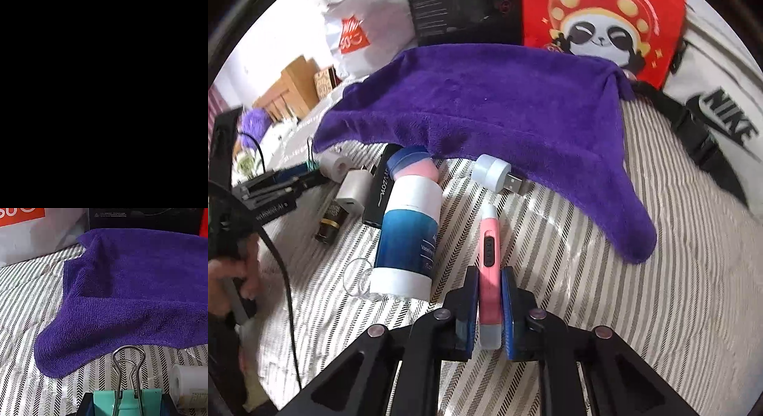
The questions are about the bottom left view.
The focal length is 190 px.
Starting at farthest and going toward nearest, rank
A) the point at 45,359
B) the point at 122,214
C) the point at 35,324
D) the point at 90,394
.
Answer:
1. the point at 122,214
2. the point at 35,324
3. the point at 45,359
4. the point at 90,394

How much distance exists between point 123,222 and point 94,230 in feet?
0.233

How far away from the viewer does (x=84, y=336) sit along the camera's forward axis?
0.442 ft

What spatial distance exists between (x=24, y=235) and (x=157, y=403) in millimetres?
291

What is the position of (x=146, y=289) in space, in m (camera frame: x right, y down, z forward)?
(0.047, -0.026, 0.207)

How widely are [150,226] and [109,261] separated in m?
0.141

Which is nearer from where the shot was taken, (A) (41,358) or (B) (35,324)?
(A) (41,358)

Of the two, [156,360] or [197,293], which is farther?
[197,293]

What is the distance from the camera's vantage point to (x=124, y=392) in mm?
105

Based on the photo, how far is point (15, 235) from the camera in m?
0.261

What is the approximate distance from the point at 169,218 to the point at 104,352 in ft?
0.942

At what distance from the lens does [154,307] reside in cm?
13.4

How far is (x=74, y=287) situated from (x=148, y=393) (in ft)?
0.330

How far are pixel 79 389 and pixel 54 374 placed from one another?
2.3cm

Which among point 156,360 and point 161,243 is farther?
point 161,243

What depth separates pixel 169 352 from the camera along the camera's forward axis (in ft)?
0.478

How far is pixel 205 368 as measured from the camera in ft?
0.341

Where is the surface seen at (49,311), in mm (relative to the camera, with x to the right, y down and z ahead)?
(-57, -2, 196)

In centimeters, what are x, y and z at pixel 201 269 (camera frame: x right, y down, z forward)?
(14.0, -6.9, 25.0)

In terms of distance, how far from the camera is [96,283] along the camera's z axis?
17.9 cm

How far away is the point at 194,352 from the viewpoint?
14.3 centimetres

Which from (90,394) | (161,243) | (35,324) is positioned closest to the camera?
(90,394)

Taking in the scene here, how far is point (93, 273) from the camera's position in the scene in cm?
18.2
